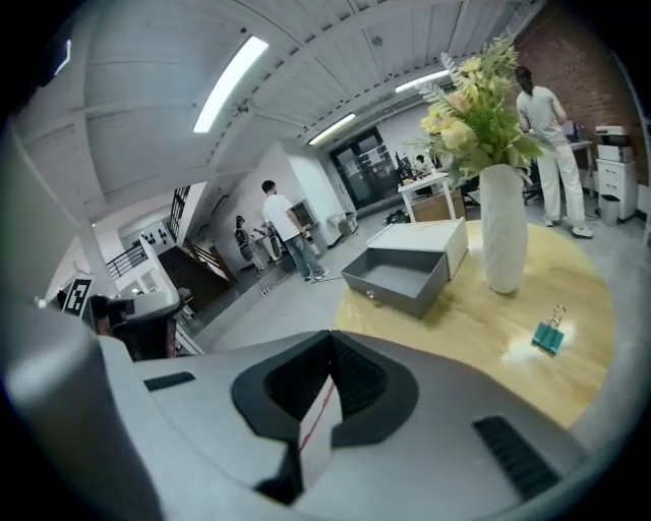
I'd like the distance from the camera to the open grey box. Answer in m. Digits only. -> 0.39
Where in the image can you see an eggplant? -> no eggplant in this image
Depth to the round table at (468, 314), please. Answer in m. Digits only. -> 0.18
